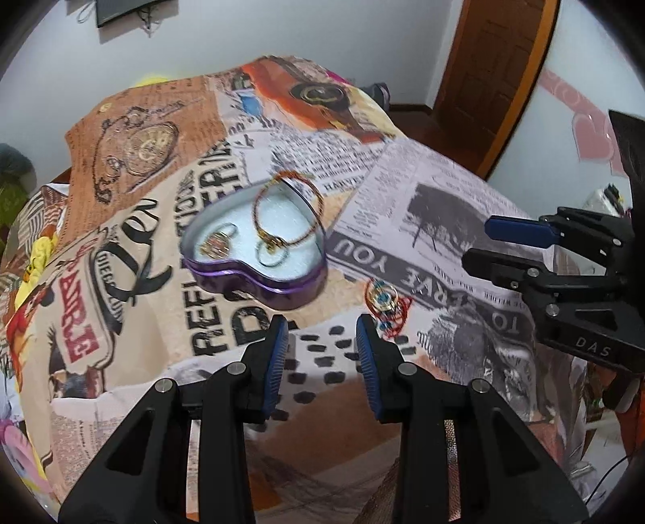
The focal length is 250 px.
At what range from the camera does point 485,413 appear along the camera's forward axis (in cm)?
5.2

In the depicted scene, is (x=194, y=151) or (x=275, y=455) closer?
(x=275, y=455)

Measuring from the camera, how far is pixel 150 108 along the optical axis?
367 mm

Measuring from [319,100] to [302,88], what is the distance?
0.066 meters

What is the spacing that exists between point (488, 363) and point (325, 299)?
120mm

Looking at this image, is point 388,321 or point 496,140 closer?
point 388,321

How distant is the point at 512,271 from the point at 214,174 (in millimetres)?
260

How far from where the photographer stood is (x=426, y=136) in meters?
1.558

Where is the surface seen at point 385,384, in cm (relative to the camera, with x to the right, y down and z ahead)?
(2.1, 4.2, 7.5)

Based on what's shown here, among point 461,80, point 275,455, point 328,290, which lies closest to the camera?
point 275,455

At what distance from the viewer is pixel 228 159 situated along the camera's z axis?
24.0cm

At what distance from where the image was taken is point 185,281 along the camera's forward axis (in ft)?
0.530

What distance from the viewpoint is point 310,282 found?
0.150 m

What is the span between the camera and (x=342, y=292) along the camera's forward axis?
0.171 metres

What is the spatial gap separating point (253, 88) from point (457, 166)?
546mm

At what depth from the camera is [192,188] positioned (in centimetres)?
21.2

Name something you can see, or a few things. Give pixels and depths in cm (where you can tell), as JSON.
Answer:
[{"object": "bed cover", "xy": [403, 194], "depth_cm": 23.2}, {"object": "plain ring", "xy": [272, 255]}, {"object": "small ring", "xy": [217, 244]}, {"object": "red-and-gold bracelet", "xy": [289, 209]}, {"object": "heart-shaped tin", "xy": [257, 277], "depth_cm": 14.0}, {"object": "round blue charm", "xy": [383, 299], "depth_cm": 16.6}]

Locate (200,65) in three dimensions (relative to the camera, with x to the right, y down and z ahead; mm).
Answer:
(-622, -987, 848)
